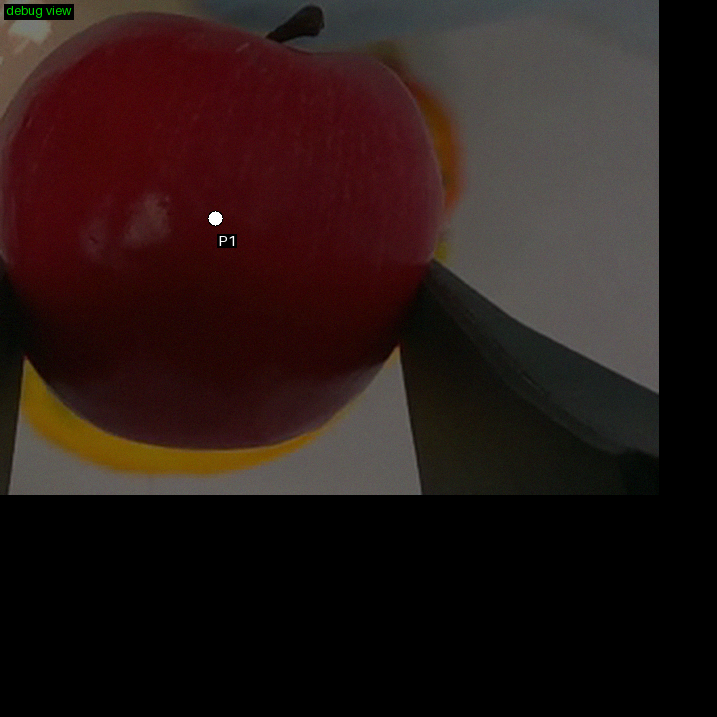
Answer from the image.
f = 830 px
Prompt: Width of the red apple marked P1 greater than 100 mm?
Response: no

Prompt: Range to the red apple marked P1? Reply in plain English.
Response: Approximately 113 mm.

